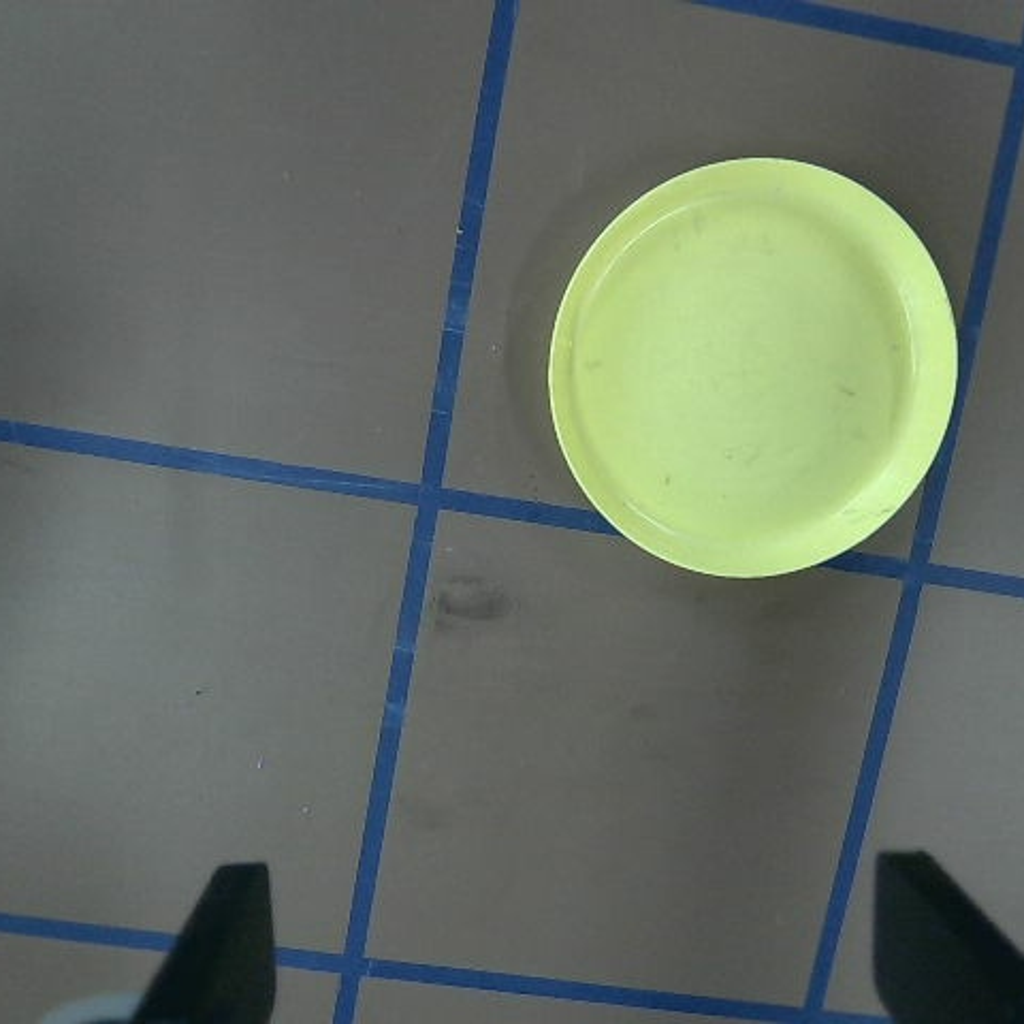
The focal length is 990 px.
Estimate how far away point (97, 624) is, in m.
0.457
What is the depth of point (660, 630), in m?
0.472
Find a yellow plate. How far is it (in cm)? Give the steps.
Position in the image: (754, 357)
Edge pixels: (752, 158), (752, 574)
Apparent size = 574 - 158 = 416 px
Actual size: about 18.4 cm
Distance = focal length * actual size / apparent size = 990 * 18.4 / 416 = 43.8 cm
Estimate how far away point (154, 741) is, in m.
0.467
